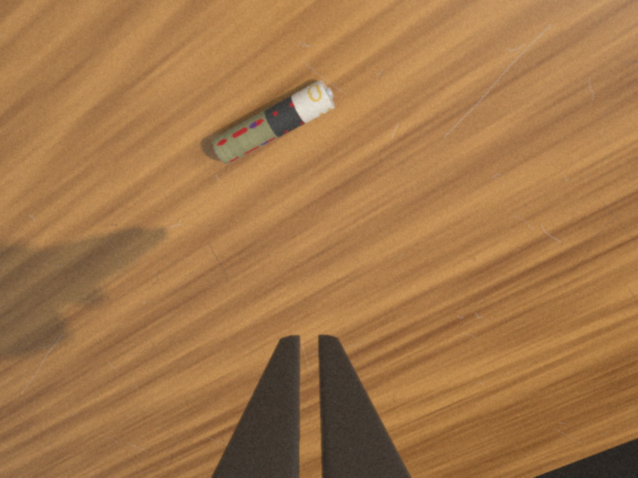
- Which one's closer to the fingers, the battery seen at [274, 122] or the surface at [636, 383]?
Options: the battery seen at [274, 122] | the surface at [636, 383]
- the battery seen at [274, 122]
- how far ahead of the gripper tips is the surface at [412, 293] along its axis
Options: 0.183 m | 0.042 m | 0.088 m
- 0.088 m
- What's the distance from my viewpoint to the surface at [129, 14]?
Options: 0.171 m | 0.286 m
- 0.171 m
